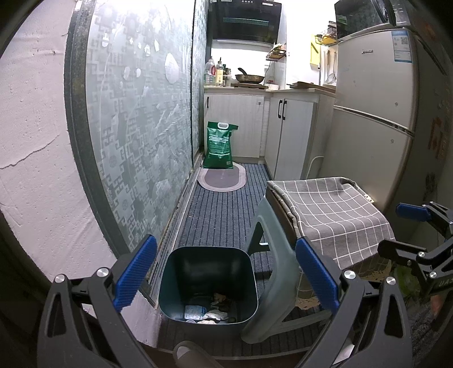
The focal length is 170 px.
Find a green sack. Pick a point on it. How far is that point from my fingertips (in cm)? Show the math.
Where the fingertips would meet: pixel (224, 232), depth ≈ 13.1 cm
Green sack: pixel (219, 157), depth ≈ 150.7 cm
Ahead = object depth − fingertip depth = 150.7 − 13.1 = 137.6 cm
Right of the fingertips ≈ -4.5 cm
Down from the fingertips ≈ -29.4 cm
Straight-line distance = √(ahead² + right² + down²) = √(137.6² + (-4.5)² + (-29.4)²) = 140.8 cm
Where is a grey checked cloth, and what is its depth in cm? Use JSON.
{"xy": [329, 211], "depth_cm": 34.1}
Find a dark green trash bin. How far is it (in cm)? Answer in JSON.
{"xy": [195, 272], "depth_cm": 49.5}
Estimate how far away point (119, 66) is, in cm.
26.6
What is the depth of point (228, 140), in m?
1.509
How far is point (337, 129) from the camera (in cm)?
54.6
